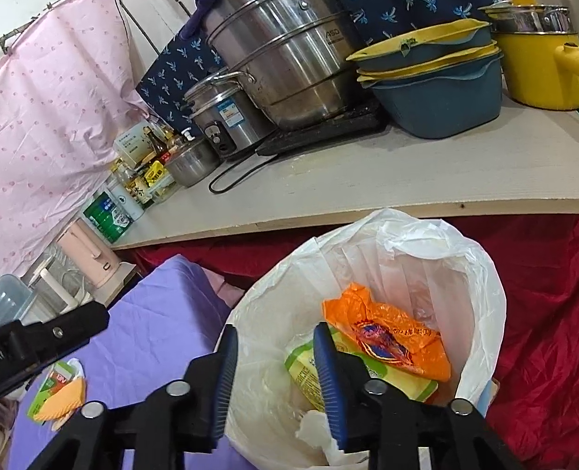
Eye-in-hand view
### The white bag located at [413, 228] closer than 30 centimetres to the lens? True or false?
True.

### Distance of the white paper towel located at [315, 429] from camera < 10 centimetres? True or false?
False.

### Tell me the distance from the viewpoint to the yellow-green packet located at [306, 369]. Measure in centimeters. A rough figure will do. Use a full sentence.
The distance between the camera and the yellow-green packet located at [306, 369] comes out to 27 centimetres.

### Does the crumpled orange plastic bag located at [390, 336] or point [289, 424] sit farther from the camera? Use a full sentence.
Of the crumpled orange plastic bag located at [390, 336] and point [289, 424], the one sitting further away is the crumpled orange plastic bag located at [390, 336].

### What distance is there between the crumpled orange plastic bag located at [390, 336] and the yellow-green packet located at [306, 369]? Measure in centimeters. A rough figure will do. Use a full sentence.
As the crow flies, the crumpled orange plastic bag located at [390, 336] to the yellow-green packet located at [306, 369] is 9 centimetres.

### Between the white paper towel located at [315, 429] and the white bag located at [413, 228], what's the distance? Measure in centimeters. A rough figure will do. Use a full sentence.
Measured in 3D, the distance from the white paper towel located at [315, 429] to the white bag located at [413, 228] is 20 centimetres.

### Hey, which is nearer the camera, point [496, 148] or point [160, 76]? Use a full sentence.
Weighing point [496, 148] against point [160, 76] for camera distance, the nearer is point [496, 148].

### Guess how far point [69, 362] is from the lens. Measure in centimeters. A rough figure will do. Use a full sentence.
As far as I can tell, point [69, 362] is 43 centimetres from the camera.

